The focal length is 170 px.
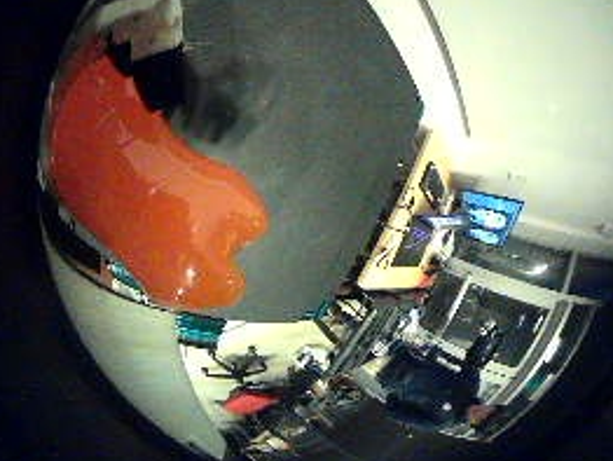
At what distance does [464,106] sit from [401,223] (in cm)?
53.6

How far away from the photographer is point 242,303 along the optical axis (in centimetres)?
40.5

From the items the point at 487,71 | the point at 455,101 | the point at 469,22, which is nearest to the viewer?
the point at 469,22

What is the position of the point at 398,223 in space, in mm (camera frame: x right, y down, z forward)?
(349, -11, 630)

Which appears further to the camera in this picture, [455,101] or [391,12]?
[455,101]

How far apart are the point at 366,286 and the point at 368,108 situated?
0.623 m

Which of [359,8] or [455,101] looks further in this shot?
[455,101]

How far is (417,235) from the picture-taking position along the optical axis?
0.753 metres

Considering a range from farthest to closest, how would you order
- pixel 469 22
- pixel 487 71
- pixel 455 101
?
pixel 455 101 > pixel 487 71 > pixel 469 22

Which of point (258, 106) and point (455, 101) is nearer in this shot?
point (258, 106)

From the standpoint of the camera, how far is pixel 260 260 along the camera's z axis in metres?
0.388

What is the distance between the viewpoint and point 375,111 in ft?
1.208

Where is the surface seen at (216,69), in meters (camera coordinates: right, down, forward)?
(-0.169, -0.235, 0.199)

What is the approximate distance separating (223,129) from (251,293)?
331 mm

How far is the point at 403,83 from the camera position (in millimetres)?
368

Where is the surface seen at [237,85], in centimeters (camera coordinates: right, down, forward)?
(-13.3, -22.2, 22.6)

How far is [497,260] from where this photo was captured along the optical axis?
1.551 m

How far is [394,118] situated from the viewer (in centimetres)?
40.7

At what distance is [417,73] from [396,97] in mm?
171

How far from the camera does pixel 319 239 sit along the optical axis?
17.57 inches

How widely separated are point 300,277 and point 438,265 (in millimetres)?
1090

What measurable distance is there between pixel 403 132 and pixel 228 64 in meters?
0.529

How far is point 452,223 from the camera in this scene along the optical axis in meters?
0.658
